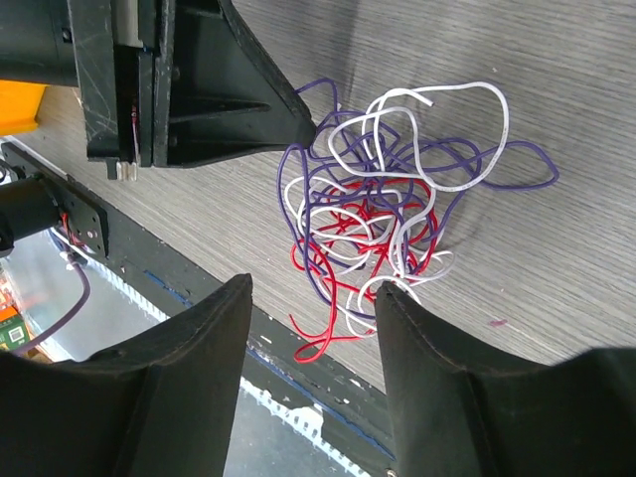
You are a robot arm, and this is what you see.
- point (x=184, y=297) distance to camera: 40.4 centimeters
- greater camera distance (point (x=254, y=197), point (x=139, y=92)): point (x=254, y=197)
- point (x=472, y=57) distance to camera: 16.9 centimeters
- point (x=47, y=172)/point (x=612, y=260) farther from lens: point (x=47, y=172)
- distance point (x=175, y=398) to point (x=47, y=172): 48.9 centimeters
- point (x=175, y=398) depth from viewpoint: 7.2 centimeters
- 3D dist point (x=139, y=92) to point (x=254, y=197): 15.1 centimeters
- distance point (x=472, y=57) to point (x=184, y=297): 34.4 centimeters
